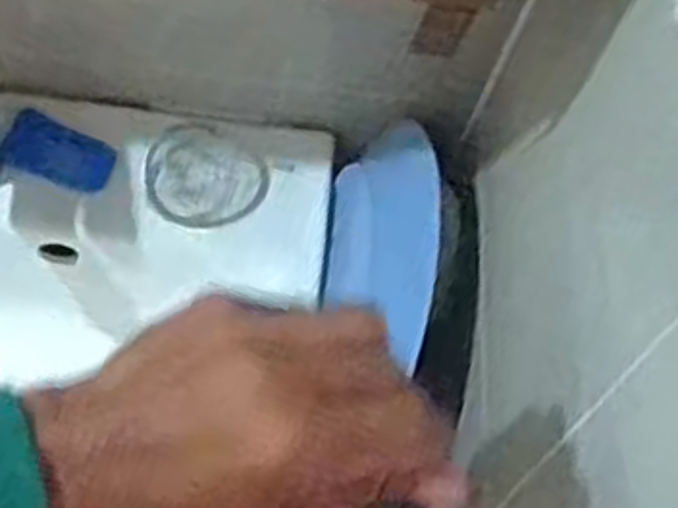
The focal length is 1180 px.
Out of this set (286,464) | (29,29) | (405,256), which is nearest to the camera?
(286,464)

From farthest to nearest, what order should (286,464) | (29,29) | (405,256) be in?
1. (29,29)
2. (405,256)
3. (286,464)

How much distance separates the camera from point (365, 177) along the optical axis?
781 millimetres

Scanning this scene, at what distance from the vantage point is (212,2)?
0.798 meters

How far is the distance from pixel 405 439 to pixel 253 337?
6.1cm

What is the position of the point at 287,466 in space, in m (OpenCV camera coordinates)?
(-0.016, 0.068, 0.378)

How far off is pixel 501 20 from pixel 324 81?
0.121 m

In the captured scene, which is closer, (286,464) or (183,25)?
(286,464)

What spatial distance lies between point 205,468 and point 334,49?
1.531 ft

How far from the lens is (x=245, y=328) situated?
0.399m

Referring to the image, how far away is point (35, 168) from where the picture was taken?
0.780m

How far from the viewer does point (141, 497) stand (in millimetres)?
394

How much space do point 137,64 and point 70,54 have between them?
4.6cm

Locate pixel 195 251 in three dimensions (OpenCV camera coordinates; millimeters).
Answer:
(-93, -2, 770)

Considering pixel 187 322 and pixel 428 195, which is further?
pixel 428 195

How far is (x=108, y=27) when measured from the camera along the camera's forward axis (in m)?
0.792

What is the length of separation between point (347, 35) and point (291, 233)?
0.449 feet

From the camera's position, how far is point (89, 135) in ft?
2.621

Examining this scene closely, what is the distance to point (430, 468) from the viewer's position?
0.413 m

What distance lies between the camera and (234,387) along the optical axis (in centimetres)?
38.7

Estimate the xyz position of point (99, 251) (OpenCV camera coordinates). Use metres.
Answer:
(-0.157, -0.002, 0.767)

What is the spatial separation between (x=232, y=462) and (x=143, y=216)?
41.0 centimetres

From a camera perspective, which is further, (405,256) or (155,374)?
(405,256)
